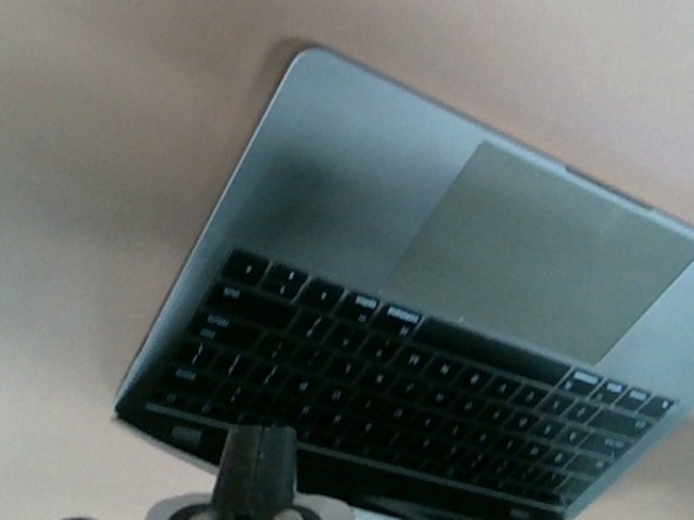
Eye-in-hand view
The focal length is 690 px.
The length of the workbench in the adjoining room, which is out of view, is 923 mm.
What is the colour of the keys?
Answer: Black
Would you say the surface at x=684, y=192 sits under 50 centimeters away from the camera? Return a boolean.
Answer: true
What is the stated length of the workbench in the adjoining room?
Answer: 923 mm
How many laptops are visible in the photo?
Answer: One laptop
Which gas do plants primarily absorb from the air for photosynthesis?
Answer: Carbon dioxide
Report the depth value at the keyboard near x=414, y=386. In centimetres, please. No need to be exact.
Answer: 36 centimeters
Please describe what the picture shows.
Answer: The picture shows an open laptop viewed from above at an angle on a plain, light-toned surface, with part of a dark gripper at the bottom edge.
